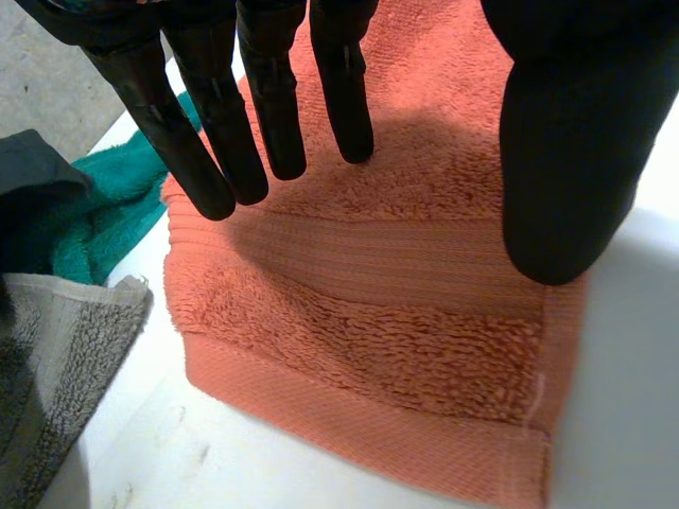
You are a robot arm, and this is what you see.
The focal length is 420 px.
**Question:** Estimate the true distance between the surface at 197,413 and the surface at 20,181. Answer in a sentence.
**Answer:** The surface at 197,413 and the surface at 20,181 sit about 0.170m from each other.

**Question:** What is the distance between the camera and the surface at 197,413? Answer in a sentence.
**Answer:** The estimated depth of the surface at 197,413 from the camera is 0.155m.

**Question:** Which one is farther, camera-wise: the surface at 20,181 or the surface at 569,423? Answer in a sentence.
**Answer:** When the surface at 20,181 and the surface at 569,423 are compared by camera distance, the farther is the surface at 20,181.

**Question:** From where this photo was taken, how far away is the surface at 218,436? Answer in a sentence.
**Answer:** The estimated depth of the surface at 218,436 from the camera is 0.144m.

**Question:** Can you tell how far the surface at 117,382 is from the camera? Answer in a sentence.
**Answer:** The surface at 117,382 has a depth from the camera of 0.198m.

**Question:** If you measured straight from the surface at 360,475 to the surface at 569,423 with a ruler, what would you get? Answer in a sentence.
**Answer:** A straight line from the surface at 360,475 to the surface at 569,423 would be 0.056m long.

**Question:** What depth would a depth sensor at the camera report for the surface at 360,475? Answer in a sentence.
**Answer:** The camera depth at the surface at 360,475 is 0.115m.

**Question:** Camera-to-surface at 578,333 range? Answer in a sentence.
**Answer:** The surface at 578,333 has a depth from the camera of 0.110m.

